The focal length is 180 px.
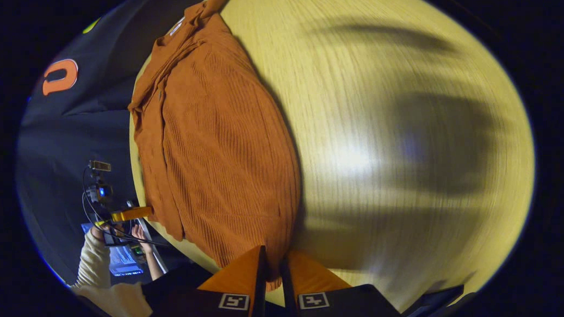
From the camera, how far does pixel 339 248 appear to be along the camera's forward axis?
0.111 m

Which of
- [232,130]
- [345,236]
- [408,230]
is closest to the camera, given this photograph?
[408,230]

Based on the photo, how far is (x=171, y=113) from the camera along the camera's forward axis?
21.9 centimetres

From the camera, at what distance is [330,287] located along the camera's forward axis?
0.210 feet

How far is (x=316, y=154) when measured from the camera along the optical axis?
4.60 inches

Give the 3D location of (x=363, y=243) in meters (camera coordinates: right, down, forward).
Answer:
(0.060, 0.068, 0.101)

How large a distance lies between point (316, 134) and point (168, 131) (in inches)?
8.97

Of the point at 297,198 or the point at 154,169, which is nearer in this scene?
the point at 297,198

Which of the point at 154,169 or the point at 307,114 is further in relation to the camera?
the point at 154,169

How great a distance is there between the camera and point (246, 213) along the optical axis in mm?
147

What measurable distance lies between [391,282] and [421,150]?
0.119 meters

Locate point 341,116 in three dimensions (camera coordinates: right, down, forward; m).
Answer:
(0.038, -0.031, 0.104)

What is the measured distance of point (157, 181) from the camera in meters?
0.289

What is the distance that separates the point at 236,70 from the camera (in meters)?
0.141

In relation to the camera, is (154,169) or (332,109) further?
(154,169)

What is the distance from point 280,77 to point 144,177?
0.448 meters

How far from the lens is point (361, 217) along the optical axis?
102mm

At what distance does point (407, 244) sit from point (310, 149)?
105 mm

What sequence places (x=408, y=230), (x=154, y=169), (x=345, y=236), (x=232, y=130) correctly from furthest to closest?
(x=154, y=169)
(x=232, y=130)
(x=345, y=236)
(x=408, y=230)

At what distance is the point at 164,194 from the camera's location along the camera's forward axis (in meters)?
0.264

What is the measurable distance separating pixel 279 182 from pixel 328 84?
0.086 metres

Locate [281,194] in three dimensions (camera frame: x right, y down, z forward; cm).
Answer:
(0.0, 2.9, 12.2)

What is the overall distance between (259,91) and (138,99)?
394 millimetres
